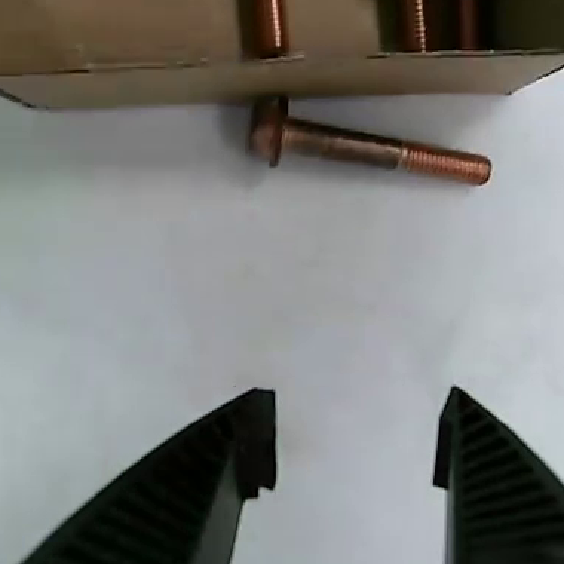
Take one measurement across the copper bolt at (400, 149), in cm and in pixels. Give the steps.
Real size ~ 7.5 cm
Endpoints: (251, 128), (489, 162)
Size in pixels = sqrt((489 - 251)**2 + (162 - 128)**2) = 240 px
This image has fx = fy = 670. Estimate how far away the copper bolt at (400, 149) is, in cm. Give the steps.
Depth = focal length * real size / size in pixels = 670 * 7.5 / 240 = 20.9 cm
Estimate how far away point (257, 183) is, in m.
0.21
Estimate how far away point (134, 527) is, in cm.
9.5
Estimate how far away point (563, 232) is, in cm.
22.1
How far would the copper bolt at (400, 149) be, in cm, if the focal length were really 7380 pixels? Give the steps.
Depth = focal length * real size / size in pixels = 7380 * 7.5 / 240 = 230.6 cm
